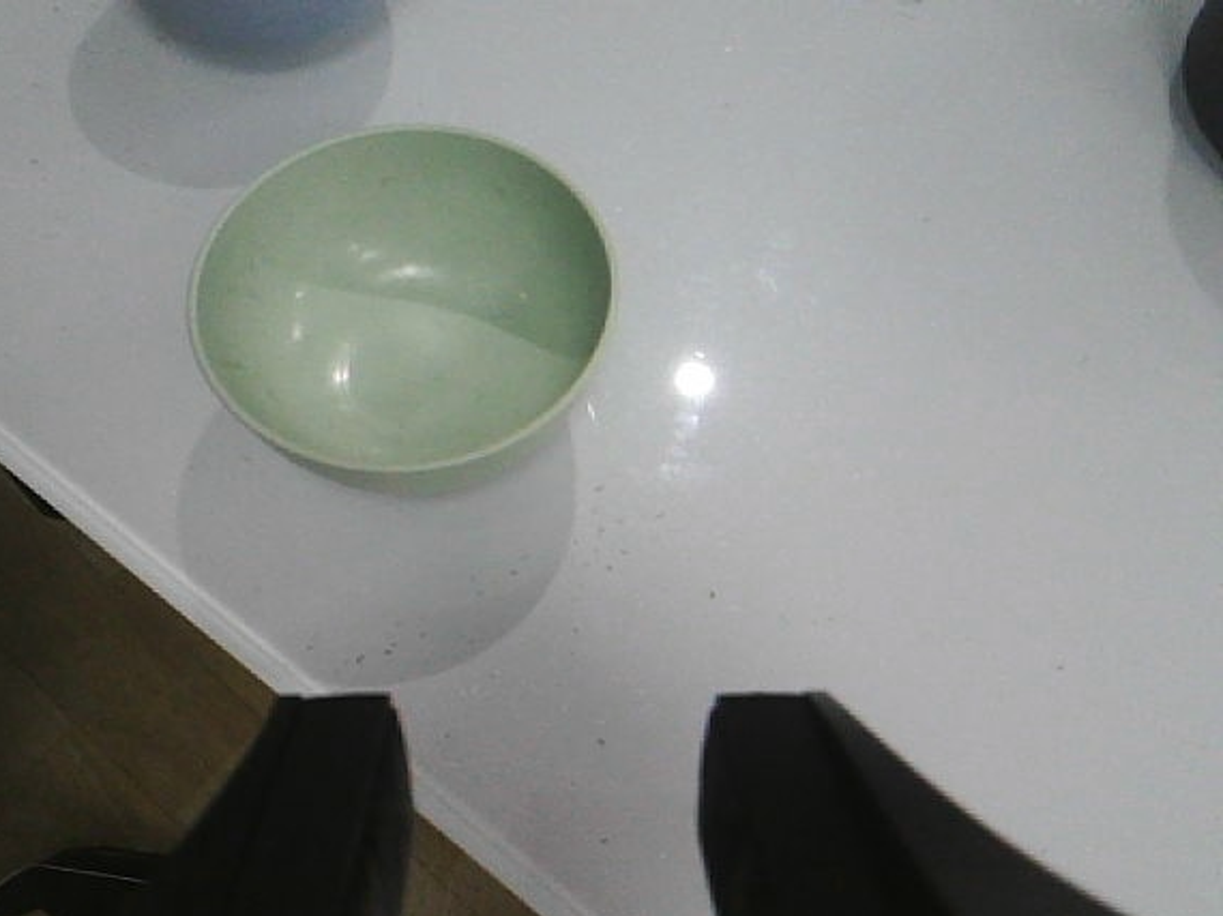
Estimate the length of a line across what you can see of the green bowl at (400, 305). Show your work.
Actual span ≈ 12.7 cm
Opposite edges: (192, 301), (610, 301)
Span in pixels = 610 − 192 = 418 px
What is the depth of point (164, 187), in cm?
42.3
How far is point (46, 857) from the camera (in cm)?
103.5
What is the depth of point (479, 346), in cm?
37.3
